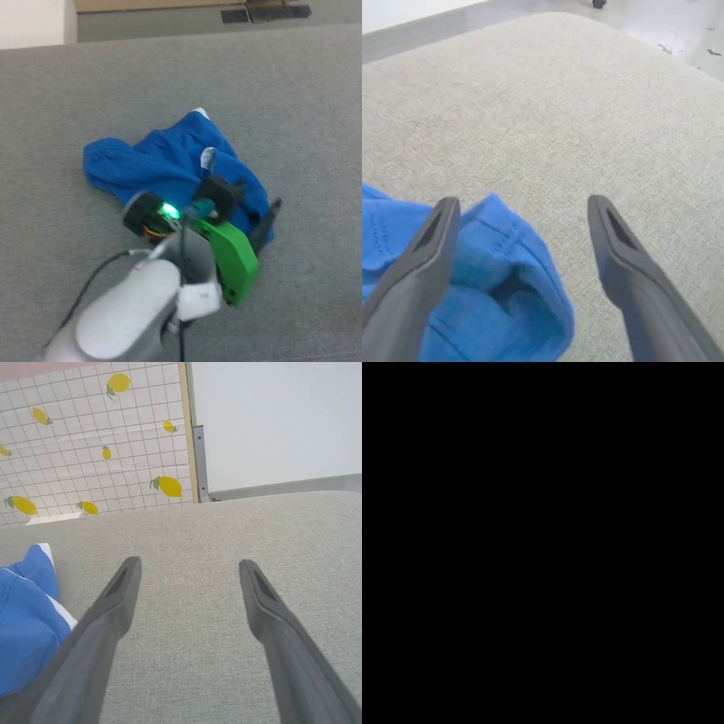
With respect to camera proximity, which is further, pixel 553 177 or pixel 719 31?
pixel 719 31

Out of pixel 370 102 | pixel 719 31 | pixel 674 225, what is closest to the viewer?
pixel 674 225

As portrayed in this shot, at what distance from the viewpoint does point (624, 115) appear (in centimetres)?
37.9

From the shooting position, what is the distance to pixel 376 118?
302mm

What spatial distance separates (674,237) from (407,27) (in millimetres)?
1143

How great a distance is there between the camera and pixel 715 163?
1.173ft

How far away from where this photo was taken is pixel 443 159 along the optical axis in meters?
0.280

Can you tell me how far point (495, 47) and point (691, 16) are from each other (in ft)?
5.600

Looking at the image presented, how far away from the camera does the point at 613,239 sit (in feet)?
0.286

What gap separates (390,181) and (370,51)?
2.955 feet

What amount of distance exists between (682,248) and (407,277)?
251mm

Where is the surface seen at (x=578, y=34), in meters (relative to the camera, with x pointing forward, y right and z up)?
(0.516, 0.055, 0.230)

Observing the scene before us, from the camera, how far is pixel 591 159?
317mm

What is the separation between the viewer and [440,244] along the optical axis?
8.1 centimetres

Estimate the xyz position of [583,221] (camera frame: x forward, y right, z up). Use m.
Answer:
(0.266, 0.032, -0.032)

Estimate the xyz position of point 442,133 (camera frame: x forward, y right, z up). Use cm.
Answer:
(30.2, -9.5, 4.6)

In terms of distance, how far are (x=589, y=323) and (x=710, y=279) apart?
0.372ft

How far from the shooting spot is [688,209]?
0.993ft

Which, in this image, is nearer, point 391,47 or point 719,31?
point 391,47

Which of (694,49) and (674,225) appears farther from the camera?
(694,49)

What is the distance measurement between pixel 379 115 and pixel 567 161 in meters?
0.190

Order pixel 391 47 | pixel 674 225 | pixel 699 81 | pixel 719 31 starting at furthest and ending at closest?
pixel 719 31, pixel 391 47, pixel 699 81, pixel 674 225

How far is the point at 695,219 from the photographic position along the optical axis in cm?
29.8
